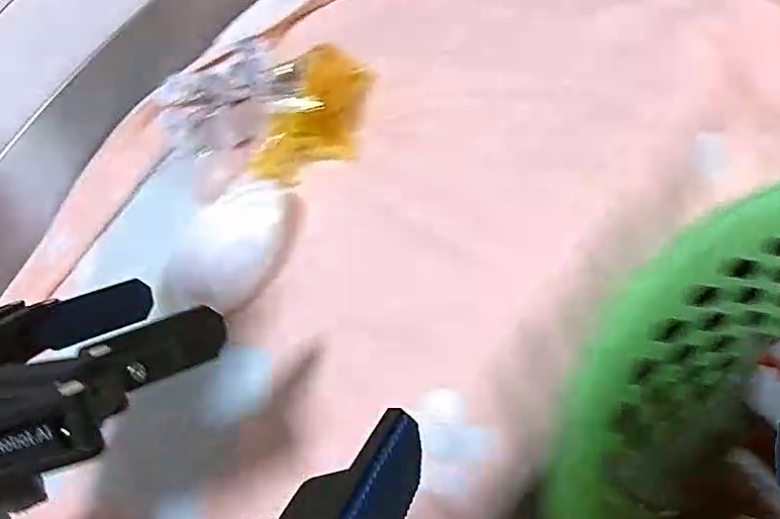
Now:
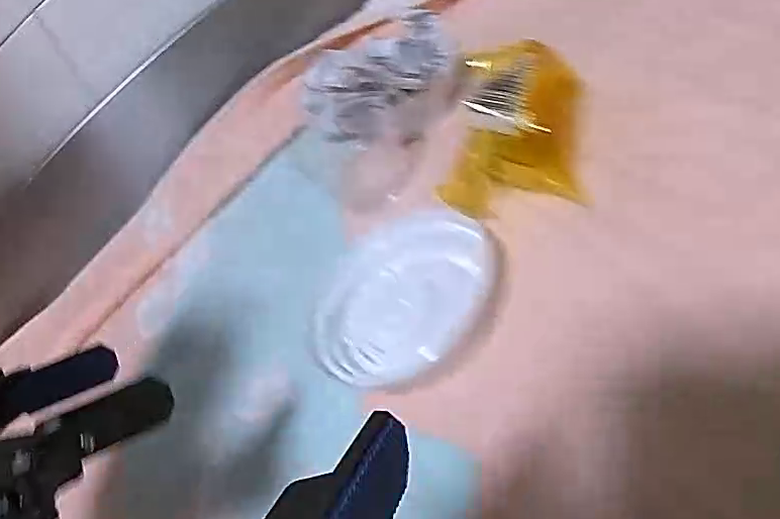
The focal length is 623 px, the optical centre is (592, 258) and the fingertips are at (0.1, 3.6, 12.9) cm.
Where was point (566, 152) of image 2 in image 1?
[344, 124]
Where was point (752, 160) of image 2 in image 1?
[486, 103]
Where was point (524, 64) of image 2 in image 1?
[306, 59]
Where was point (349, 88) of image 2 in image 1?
[190, 102]
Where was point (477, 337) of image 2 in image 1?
[273, 267]
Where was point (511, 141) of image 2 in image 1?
[298, 119]
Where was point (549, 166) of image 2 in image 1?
[329, 135]
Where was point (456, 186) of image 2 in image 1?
[266, 163]
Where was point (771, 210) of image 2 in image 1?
[489, 136]
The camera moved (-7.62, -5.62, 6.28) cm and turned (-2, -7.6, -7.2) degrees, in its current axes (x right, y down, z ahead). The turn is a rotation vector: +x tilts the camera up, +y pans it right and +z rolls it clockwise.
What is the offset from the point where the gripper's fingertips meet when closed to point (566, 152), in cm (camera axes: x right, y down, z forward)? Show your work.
In image 1: (344, 124)
Lens distortion: too large to triangulate
Depth ≈ 30.0 cm
Right of the camera = (x - centre x) × depth / focal length = (566 - 592) × 30.0 / 623 = -1.3 cm
Down from the camera = (y - centre y) × depth / focal length = (152 - 258) × 30.0 / 623 = -5.1 cm
From the fingertips = (right, down, depth) - fingertips = (-1.3, -5.1, 30.0) - (0.1, 3.6, 12.9) = (-1.4, -8.7, 17.1) cm
If I closed now, would that point be between the fingertips? no
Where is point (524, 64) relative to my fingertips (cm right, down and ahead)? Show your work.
In image 1: (306, 59)
Lens distortion: too large to triangulate
Depth ≈ 28.1 cm
Right of the camera ≈ -3.2 cm
Down from the camera ≈ -9.1 cm
From the fingertips = (right, down, depth) - fingertips = (-3.2, -9.1, 28.1) - (0.1, 3.6, 12.9) = (-3.3, -12.7, 15.2) cm
If I closed now, would that point be between the fingertips? no
